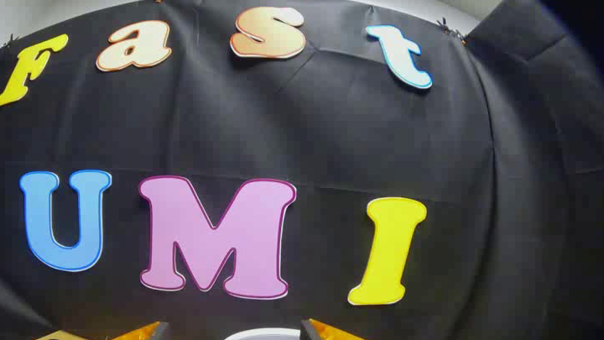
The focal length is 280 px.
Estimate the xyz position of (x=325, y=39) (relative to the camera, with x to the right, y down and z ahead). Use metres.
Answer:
(0.086, -0.395, 0.644)

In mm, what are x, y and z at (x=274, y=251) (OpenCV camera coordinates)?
(-55, 201, 558)

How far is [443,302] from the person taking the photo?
61.7cm

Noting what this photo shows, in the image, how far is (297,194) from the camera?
1.909 ft

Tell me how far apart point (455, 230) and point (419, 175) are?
0.689ft

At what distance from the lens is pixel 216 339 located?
1.727 feet

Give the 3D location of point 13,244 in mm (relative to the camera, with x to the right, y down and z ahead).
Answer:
(-872, 226, 427)

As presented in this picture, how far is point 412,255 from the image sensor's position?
2.006ft

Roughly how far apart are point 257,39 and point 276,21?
90 millimetres

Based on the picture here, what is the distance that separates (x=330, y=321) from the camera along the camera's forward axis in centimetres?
56.8

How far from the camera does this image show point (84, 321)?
46.5 centimetres

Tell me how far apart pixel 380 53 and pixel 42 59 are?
1.045 metres

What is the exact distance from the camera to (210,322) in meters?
0.527

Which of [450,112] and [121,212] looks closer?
[121,212]

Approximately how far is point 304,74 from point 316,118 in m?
0.132

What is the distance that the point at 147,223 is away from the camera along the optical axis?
0.526m

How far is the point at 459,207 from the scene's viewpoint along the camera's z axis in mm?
646

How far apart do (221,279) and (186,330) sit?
0.208 m

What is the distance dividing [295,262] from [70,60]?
0.922 m
